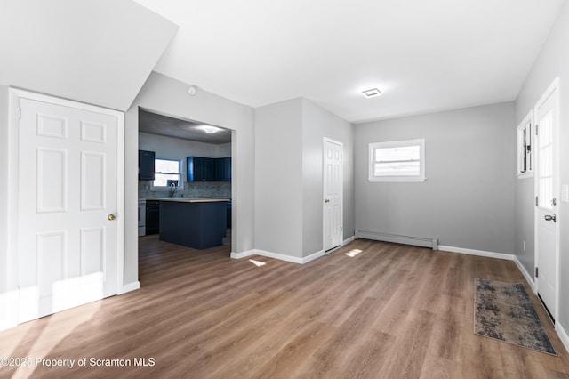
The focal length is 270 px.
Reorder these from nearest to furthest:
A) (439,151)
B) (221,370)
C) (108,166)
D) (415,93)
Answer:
(221,370) → (108,166) → (415,93) → (439,151)

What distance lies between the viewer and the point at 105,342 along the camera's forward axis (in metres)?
2.15

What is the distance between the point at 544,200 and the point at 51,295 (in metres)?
5.19

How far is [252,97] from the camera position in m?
4.46

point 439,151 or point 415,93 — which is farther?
point 439,151

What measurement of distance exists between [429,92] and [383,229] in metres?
3.07

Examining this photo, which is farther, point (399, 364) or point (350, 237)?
point (350, 237)

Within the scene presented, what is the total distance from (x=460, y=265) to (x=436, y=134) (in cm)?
258

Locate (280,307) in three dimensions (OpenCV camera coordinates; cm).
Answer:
(-4, 125, 282)

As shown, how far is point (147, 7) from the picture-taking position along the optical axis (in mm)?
2252

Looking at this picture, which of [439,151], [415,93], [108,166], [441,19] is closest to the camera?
[441,19]

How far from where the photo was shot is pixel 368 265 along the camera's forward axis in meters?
4.33

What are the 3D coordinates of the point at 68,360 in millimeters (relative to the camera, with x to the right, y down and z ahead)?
(-1572, 1243, 1930)

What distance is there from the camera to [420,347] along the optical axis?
6.93 feet

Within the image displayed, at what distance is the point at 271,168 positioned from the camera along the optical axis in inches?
189

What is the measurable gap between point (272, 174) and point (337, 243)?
203cm

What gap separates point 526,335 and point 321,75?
348cm

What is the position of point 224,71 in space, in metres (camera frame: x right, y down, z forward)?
(-0.79, -1.54, 3.48)

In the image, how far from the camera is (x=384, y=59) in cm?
315

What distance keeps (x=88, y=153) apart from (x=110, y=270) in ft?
4.39

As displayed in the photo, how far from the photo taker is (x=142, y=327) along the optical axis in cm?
238

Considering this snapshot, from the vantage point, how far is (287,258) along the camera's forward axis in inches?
179

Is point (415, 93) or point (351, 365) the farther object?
point (415, 93)
